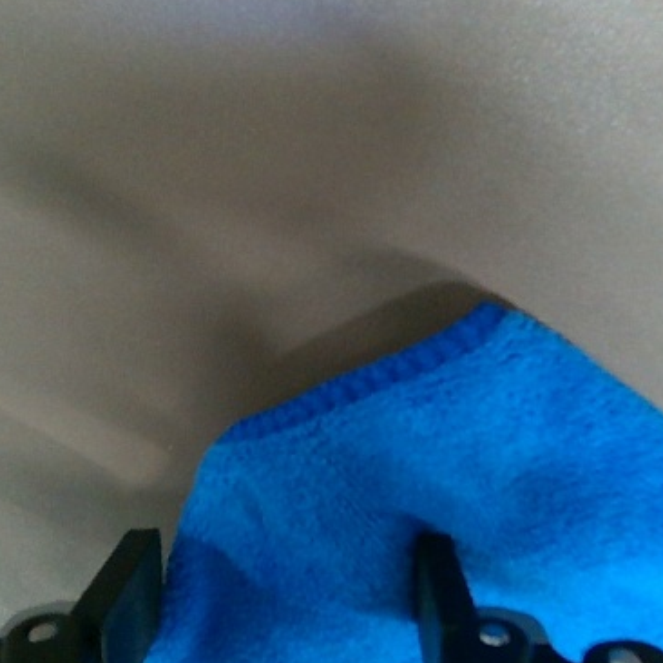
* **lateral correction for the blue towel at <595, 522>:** Right.
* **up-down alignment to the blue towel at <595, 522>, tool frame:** Up by 18 mm.
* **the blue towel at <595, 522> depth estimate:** 145 mm.
